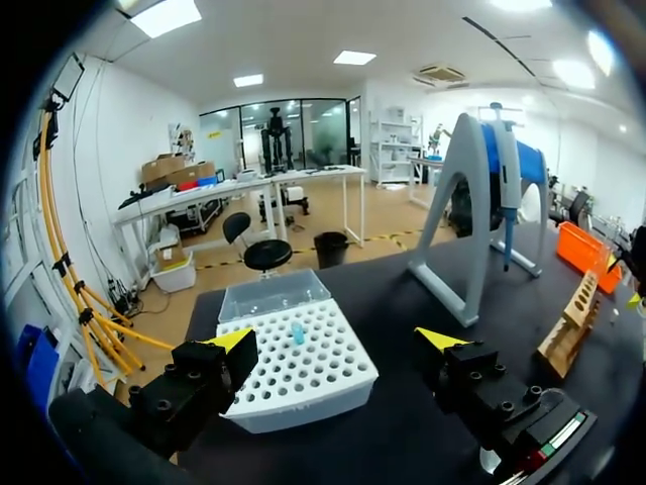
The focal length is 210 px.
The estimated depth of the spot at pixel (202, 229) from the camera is 2.529 metres.
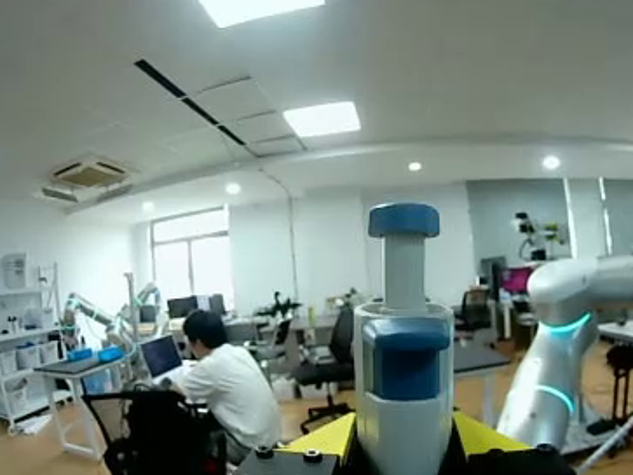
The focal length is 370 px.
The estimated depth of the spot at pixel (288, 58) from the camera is 2.214 metres.
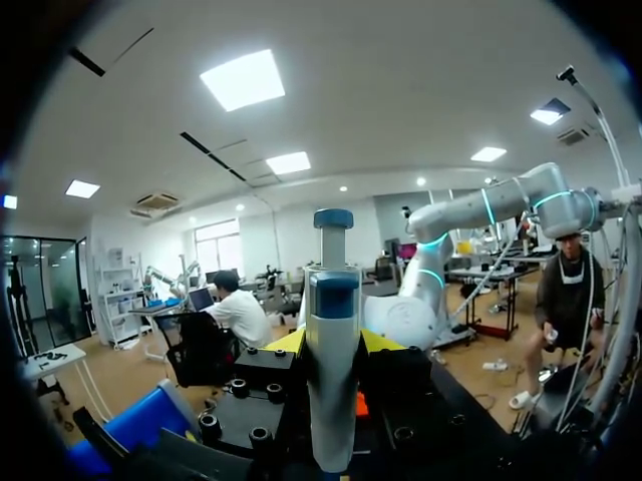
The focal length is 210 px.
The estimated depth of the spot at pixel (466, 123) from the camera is 2.096 metres.
